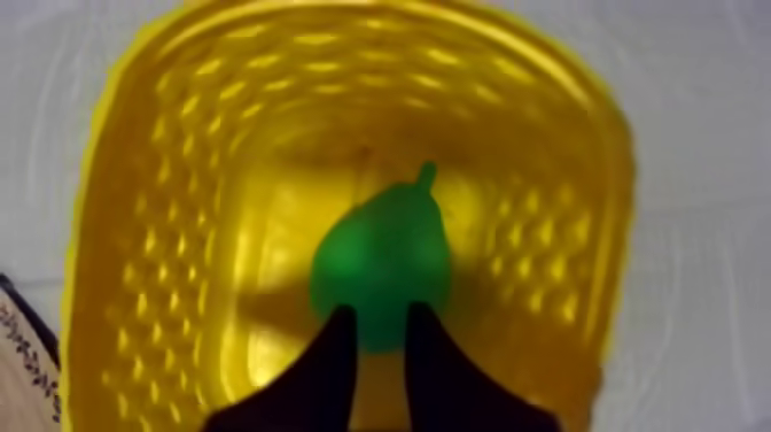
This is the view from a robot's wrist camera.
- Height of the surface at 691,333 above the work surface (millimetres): 0
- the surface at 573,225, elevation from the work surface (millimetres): 69
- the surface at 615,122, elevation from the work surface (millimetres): 97
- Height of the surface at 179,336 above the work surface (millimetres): 30
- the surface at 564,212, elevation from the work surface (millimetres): 63
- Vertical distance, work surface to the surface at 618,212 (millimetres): 92
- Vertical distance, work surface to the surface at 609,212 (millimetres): 88
